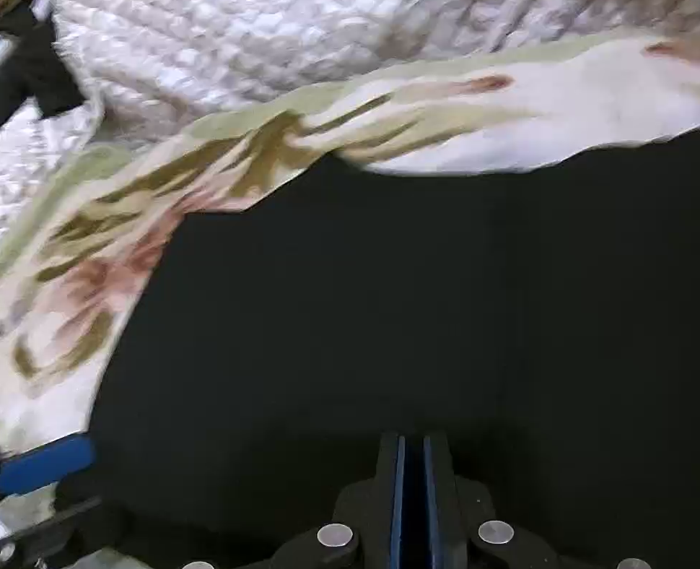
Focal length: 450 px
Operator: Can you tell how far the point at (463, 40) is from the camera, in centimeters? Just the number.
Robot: 42.0
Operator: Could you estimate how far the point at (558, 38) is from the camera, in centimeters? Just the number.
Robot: 37.7
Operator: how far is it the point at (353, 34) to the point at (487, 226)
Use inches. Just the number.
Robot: 14.7
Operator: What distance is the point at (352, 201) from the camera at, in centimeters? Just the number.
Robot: 22.5
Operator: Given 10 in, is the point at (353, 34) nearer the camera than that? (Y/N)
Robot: N
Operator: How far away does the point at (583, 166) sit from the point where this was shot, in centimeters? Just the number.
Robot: 17.0
